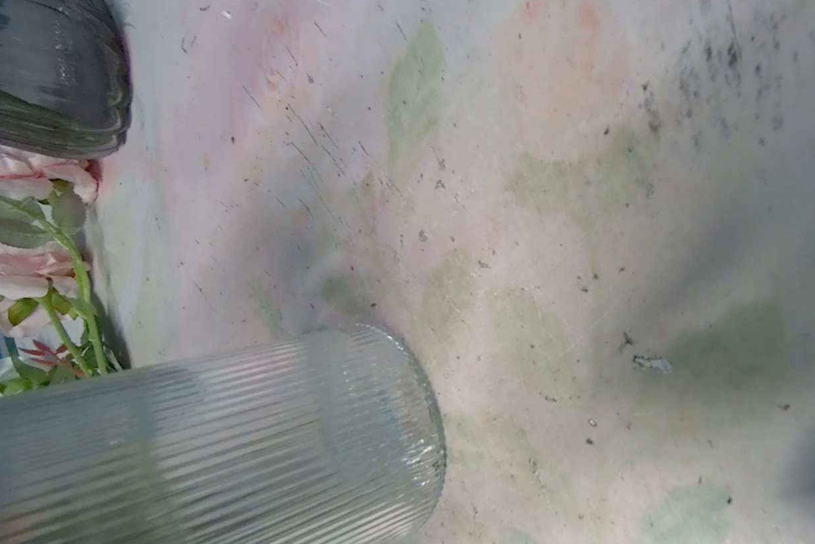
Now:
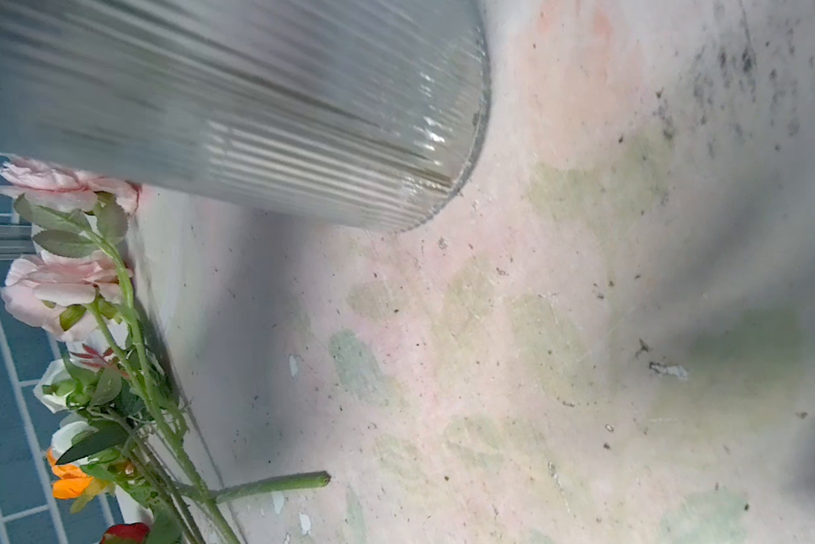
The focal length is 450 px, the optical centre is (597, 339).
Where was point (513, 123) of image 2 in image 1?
[498, 114]
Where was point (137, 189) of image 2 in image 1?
[97, 177]
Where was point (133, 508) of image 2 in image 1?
hidden
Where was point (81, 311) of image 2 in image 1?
[32, 305]
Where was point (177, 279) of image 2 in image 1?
[139, 272]
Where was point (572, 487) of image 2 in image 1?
[554, 483]
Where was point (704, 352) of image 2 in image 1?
[688, 345]
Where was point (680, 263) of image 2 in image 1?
[665, 256]
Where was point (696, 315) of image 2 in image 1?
[681, 308]
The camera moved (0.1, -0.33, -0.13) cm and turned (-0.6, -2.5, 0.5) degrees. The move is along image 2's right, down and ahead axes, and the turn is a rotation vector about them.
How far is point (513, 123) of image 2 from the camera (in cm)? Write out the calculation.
Same point in image 1: (498, 114)
Lens distortion: small, but non-square pixels can throw off triangulation
Estimated depth ≈ 14.6 cm
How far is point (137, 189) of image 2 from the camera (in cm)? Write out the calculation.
Same point in image 1: (97, 177)
Lens distortion: small, but non-square pixels can throw off triangulation
Estimated depth ≈ 34.4 cm
